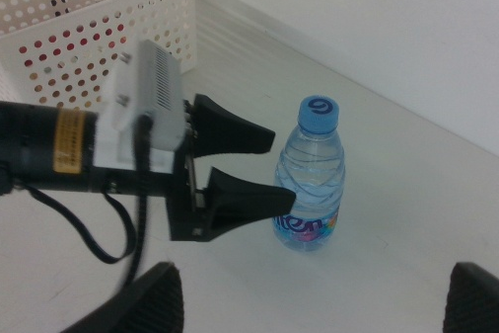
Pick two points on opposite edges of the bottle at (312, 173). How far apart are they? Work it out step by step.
True size ≈ 5.9 cm
Endpoints: (275, 169), (345, 177)
Apparent size = √((345 − 275)² + (177 − 169)²) = 70 px
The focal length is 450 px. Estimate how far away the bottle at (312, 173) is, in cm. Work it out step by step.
Depth = focal length × true size / apparent size = 450 × 5.9 / 70 = 37.9 cm
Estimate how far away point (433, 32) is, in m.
0.532
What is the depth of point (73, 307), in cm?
39.4
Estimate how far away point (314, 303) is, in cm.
41.2
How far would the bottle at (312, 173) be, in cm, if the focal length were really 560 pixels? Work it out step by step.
Depth = focal length × true size / apparent size = 560 × 5.9 / 70 = 47.2 cm
